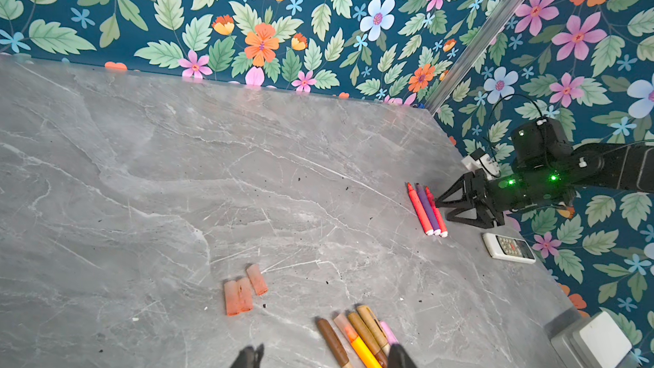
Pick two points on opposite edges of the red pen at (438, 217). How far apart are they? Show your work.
Actual size ≈ 12.1 cm
Edges: (428, 186), (445, 237)
Apparent size = √((445 - 428)² + (237 - 186)²) = 54 px
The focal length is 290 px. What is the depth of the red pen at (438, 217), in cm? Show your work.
Depth = focal length × actual size / apparent size = 290 × 12.1 / 54 = 65.0 cm
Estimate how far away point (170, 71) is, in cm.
54.5
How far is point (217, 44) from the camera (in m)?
0.54
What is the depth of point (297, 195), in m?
0.49
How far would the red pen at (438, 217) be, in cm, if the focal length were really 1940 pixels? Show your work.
Depth = focal length × actual size / apparent size = 1940 × 12.1 / 54 = 434.7 cm
